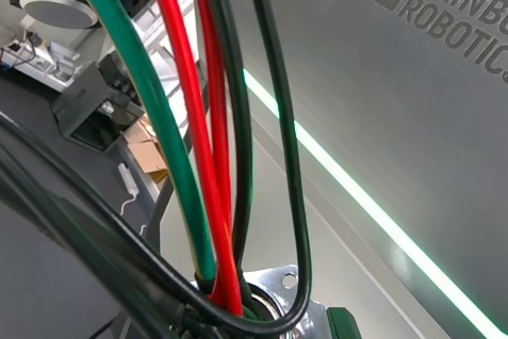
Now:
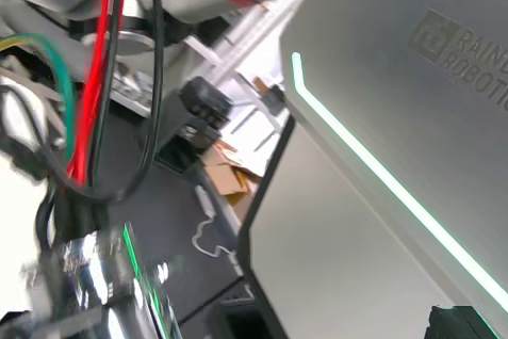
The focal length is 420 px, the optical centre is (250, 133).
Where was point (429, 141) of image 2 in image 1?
[385, 112]
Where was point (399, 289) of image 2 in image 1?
[343, 300]
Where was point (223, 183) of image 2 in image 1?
[147, 161]
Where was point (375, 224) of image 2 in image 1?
[312, 218]
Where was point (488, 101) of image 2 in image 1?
[463, 59]
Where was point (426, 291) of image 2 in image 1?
[377, 304]
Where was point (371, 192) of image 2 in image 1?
[308, 178]
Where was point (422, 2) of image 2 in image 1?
out of view
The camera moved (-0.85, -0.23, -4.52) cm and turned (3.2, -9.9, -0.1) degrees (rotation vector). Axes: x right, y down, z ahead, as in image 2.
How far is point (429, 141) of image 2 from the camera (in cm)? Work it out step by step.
In image 1: (385, 112)
Lens distortion: small
With the camera's turn undone = (385, 112) rotated by (-3.2, 9.9, 0.1) degrees = (470, 135)
Disparity in x = 470 − 429 = 41 px
Pixels from centre = 470 − 250 = 220 px
Depth = (focal length × move right − pixels from centre × move ahead) ÷ disparity = (420 × (-0.85) − 220 × (-4.52)) ÷ 41 = (-357 − (-994.4)) ÷ 41 = 637.4 ÷ 41 = 15.5 cm
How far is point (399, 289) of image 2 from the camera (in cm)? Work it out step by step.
In image 1: (343, 300)
Lens distortion: small
With the camera's turn undone = (343, 300) rotated by (-3.2, 9.9, 0.1) degrees = (426, 339)
Disparity in y = 339 − 289 = 50 px
Pixels from centre = 339 − 133 = 206 px
Depth = (focal length × move down − pixels from centre × move ahead) ÷ disparity = (420 × (-0.23) − 206 × (-4.52)) ÷ 50 = (-96.6 − (-931.12)) ÷ 50 = 834.52 ÷ 50 = 16.7 cm
